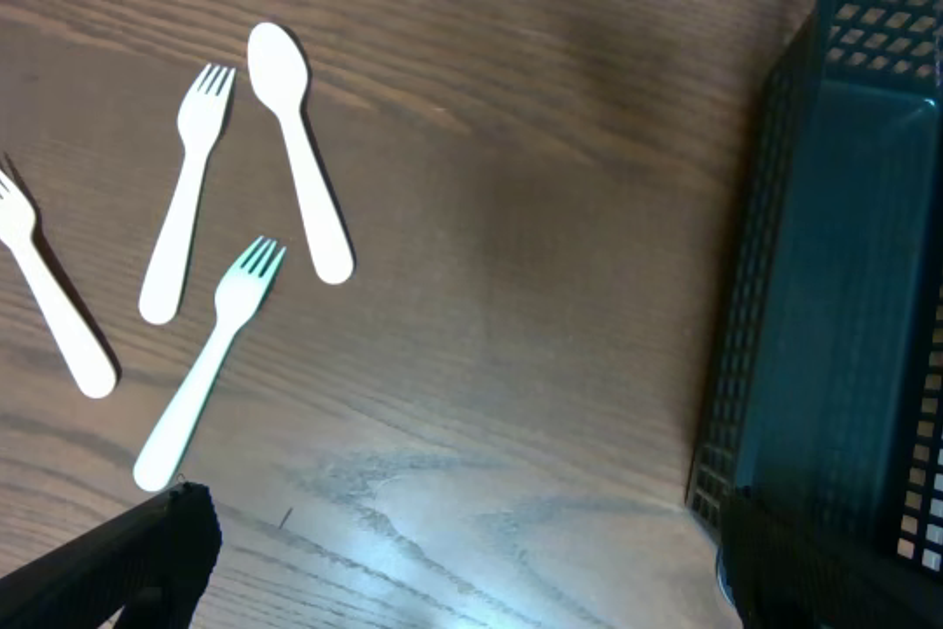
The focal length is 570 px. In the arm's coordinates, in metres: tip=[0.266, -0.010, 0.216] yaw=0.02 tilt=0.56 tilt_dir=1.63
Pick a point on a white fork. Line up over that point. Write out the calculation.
White fork: at (0, 200)
Where the gripper would land: (468, 416)
Error right in the picture ~ -0.286 m
Error up in the picture ~ 0.126 m
Picture right, in the arm's axes = (cos(yaw), sin(yaw)) = (cos(0.02), sin(0.02)) = (1.000, 0.020)
Picture up, in the arm's axes = (-sin(yaw), cos(yaw)) = (-0.020, 1.000)
Move = error right * picture right + error up * picture up = -0.286 * (1.000, 0.020) + 0.126 * (-0.020, 1.000) = (-0.289, 0.120) m
Target = tip + move = (0.266, -0.010) + (-0.289, 0.120) = (-0.023, 0.110) m
Distance to move = sqrt((-0.289)**2 + 0.120**2) = 0.313 m
Lined up already (within 0.02 m)? 0.313 >= 0.02, so no
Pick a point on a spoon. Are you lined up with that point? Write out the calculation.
Spoon: at (276, 69)
Where the gripper would land: (468, 416)
Error right in the picture ~ -0.117 m
Error up in the picture ~ 0.204 m
Picture right, in the arm's axes = (cos(yaw), sin(yaw)) = (cos(0.02), sin(0.02)) = (1.000, 0.020)
Picture up, in the arm's axes = (-sin(yaw), cos(yaw)) = (-0.020, 1.000)
Move = error right * picture right + error up * picture up = -0.117 * (1.000, 0.020) + 0.204 * (-0.020, 1.000) = (-0.121, 0.202) m
Target = tip + move = (0.266, -0.010) + (-0.121, 0.202) = (0.145, 0.192) m
Distance to move = sqrt((-0.121)**2 + 0.202**2) = 0.235 m
Lined up (within 0.02 m)? 0.235 >= 0.02, so no
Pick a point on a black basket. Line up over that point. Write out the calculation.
Black basket: at (860, 418)
Where the gripper would land: (468, 416)
Error right in the picture ~ 0.214 m
Error up in the picture ~ 0.002 m
Picture right, in the arm's axes = (cos(yaw), sin(yaw)) = (cos(0.02), sin(0.02)) = (1.000, 0.020)
Picture up, in the arm's axes = (-sin(yaw), cos(yaw)) = (-0.020, 1.000)
Move = error right * picture right + error up * picture up = 0.214 * (1.000, 0.020) + 0.002 * (-0.020, 1.000) = (0.214, 0.006) m
Target = tip + move = (0.266, -0.010) + (0.214, 0.006) = (0.480, -0.004) m
Distance to move = sqrt(0.214**2 + 0.006**2) = 0.214 m
Lined up already (within 0.02 m)? 0.214 >= 0.02, so no
